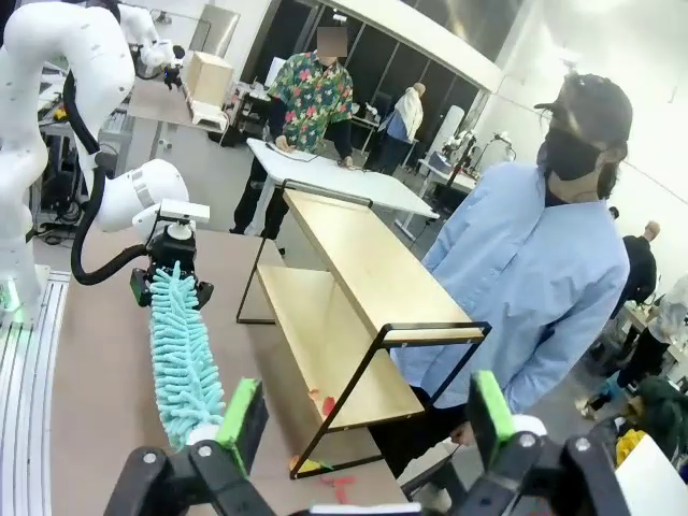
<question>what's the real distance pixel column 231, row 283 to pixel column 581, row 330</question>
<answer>0.77 m.</answer>
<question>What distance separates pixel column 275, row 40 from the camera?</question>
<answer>4.83 m.</answer>
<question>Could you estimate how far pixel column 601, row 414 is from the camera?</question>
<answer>2.45 m.</answer>
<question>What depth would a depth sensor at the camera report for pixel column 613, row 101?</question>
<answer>0.49 m.</answer>
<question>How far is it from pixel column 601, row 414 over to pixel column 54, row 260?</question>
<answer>3.90 m.</answer>
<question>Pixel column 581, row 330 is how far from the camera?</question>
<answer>0.61 m.</answer>
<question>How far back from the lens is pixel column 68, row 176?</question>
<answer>1.93 m.</answer>
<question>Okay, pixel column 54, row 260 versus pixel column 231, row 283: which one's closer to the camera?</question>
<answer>Pixel column 231, row 283.</answer>
